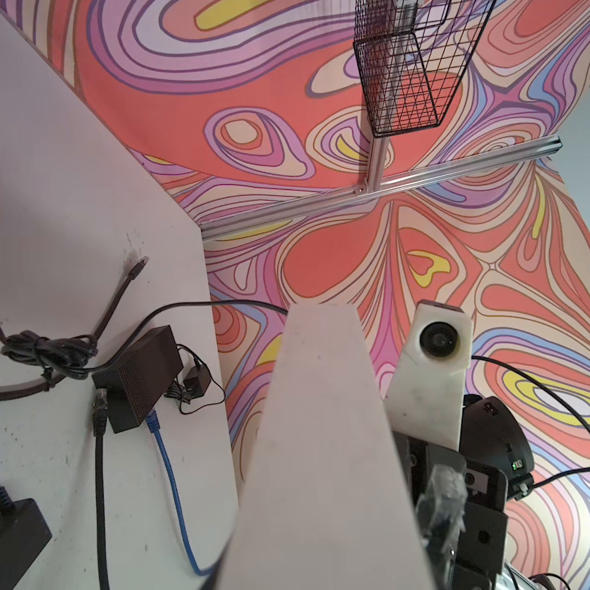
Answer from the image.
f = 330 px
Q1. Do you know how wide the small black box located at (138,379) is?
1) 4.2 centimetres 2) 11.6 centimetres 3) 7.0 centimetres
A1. 3)

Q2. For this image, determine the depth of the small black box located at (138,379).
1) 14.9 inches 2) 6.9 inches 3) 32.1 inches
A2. 1)

